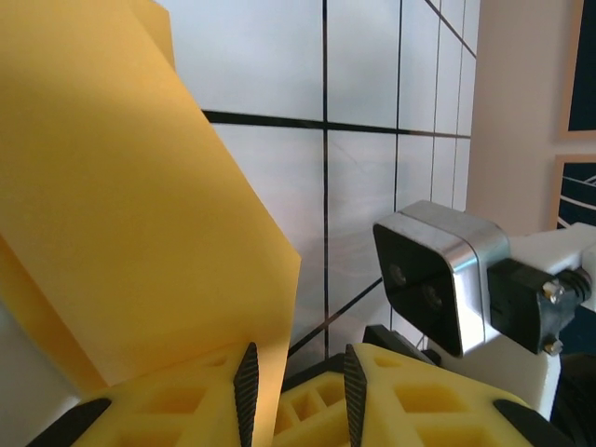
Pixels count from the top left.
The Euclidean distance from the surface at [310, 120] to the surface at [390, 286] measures 3.1 inches.
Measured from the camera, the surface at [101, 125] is 2.8 inches away.
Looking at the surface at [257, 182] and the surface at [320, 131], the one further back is the surface at [320, 131].
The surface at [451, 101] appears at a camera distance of 15.0 inches.
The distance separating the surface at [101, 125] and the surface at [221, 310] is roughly 1.9 inches.
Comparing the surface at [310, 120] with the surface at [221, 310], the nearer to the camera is the surface at [221, 310].
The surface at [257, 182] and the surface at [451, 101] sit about 12.6 inches from each other.
